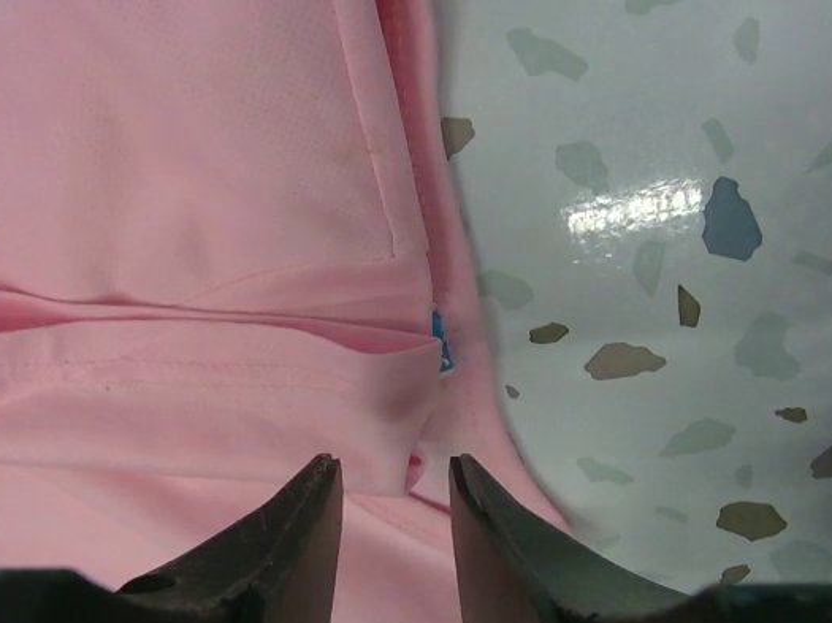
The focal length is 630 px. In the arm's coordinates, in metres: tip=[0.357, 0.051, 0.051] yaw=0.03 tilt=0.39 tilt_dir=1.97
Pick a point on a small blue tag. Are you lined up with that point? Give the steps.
Small blue tag: pixel (438, 317)
Where the gripper would land: (409, 408)
Error right in the image: about 0.006 m
Error up in the image: about 0.022 m
Image right, in the arm's axes = (cos(yaw), sin(yaw)) = (cos(0.03), sin(0.03)) = (1.000, 0.030)
Image up, in the arm's axes = (-sin(yaw), cos(yaw)) = (-0.030, 1.000)
Move = error right * image right + error up * image up = 0.006 * (1.000, 0.030) + 0.022 * (-0.030, 1.000) = (0.005, 0.022) m
New position = tip + move = (0.357, 0.051) + (0.005, 0.022) = (0.362, 0.073) m
Length of the move = sqrt(0.005^2 + 0.022^2) = 0.023 m
Lined up (within 0.02 m)? 0.023 >= 0.02, so no
